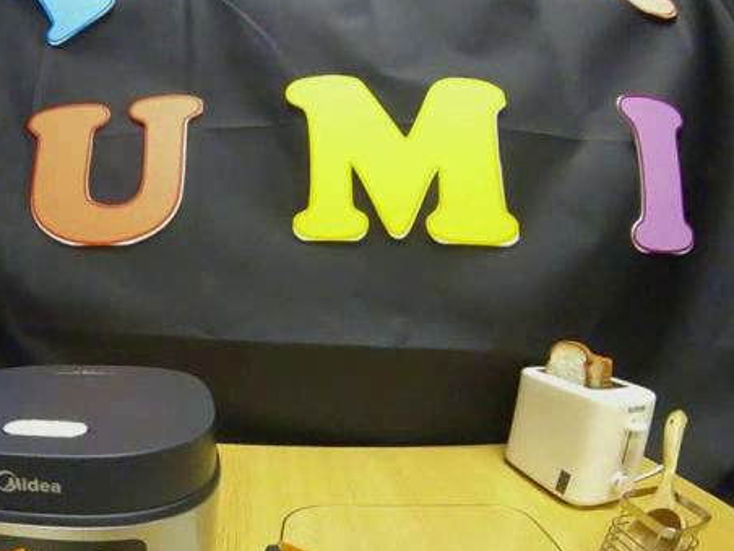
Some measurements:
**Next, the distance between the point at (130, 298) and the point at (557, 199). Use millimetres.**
671 millimetres

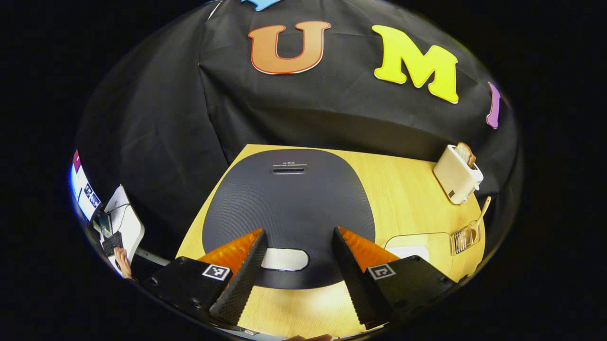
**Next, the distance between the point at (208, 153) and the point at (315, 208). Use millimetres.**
704 millimetres

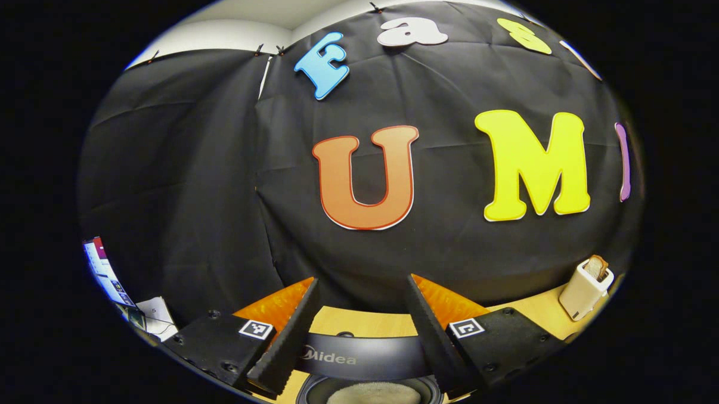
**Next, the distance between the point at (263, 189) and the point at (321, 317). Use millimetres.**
542 millimetres

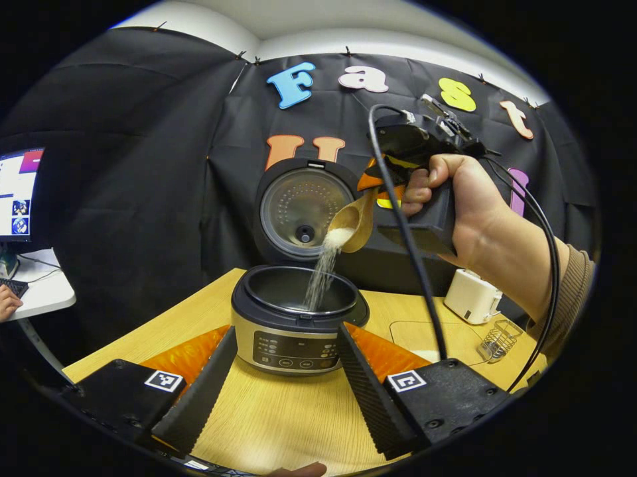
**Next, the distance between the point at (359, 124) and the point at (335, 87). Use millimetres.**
272 millimetres

